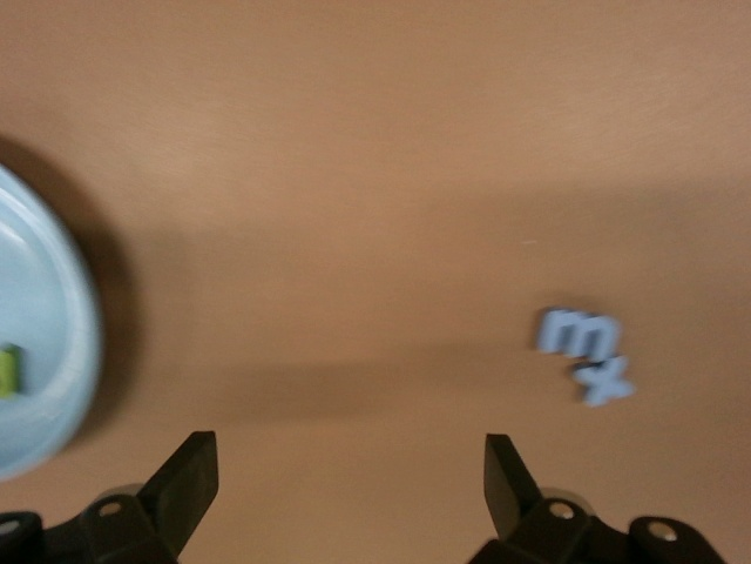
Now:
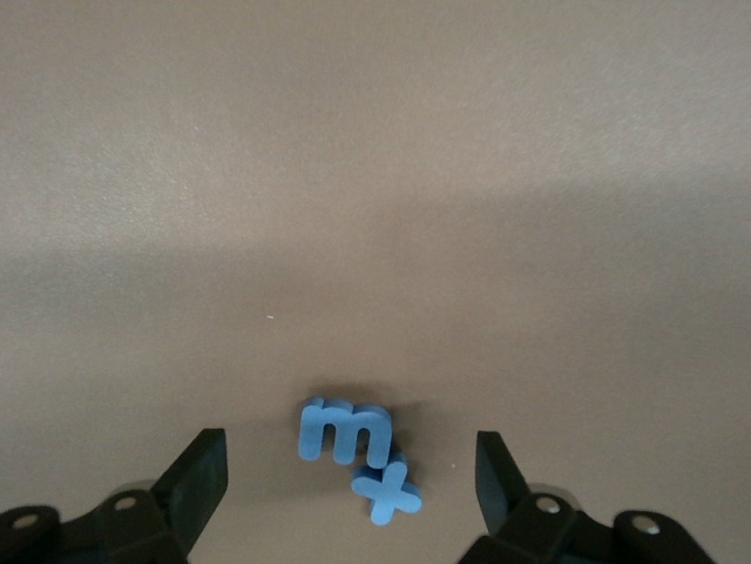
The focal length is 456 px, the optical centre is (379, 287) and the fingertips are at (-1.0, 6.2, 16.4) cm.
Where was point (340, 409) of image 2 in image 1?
[579, 314]
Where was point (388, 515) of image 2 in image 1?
[604, 399]
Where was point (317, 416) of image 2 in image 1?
[558, 319]
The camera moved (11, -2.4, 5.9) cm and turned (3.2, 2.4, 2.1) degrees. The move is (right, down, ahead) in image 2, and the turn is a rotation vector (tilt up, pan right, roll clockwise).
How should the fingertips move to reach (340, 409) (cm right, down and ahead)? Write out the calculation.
Match in image 1: (579, 314)
Lens distortion: small
With the camera's turn undone = (579, 314) rotated by (-3.2, -2.4, -2.1) degrees = (559, 332)
Shift in x = 559 − 340 = 219 px
Pixels from centre = 559 − 379 = 180 px
Depth = (focal length × move right − pixels from centre × move ahead) / shift = (456 × 11 − 180 × 5.9) / 219 = (5016 − 1062) / 219 = 3954 / 219 = 18.1 cm
Right of the camera = (x − centre x) × depth / focal length = (340 − 379) × 18.1 / 456 = -1.5 cm
Down from the camera = (y − centre y) × depth / focal length = (409 − 287) × 18.1 / 456 = 4.8 cm
Offset = (right, down, depth) − fingertips = (-1.5, 4.8, 18.1) − (-1.0, 6.2, 16.4) = (-0.5, -1.4, 1.7) cm
Between the fingers? no
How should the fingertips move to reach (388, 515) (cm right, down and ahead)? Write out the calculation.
Match in image 1: (604, 399)
Lens distortion: small
With the camera's turn undone = (604, 399) rotated by (-3.2, -2.4, -2.1) degrees = (588, 416)
Shift in x = 588 − 388 = 200 px
Pixels from centre = 588 − 379 = 209 px
Depth = (focal length × move right − pixels from centre × move ahead) / shift = (456 × 11 − 209 × 5.9) / 200 = (5016 − 1233.1) / 200 = 3782.9 / 200 = 18.9 cm
Right of the camera = (x − centre x) × depth / focal length = (388 − 379) × 18.9 / 456 = 0.4 cm
Down from the camera = (y − centre y) × depth / focal length = (515 − 287) × 18.9 / 456 = 9.4 cm
Offset = (right, down, depth) − fingertips = (0.4, 9.4, 18.9) − (-1.0, 6.2, 16.4) = (1.4, 3.2, 2.5) cm
Between the fingers? no
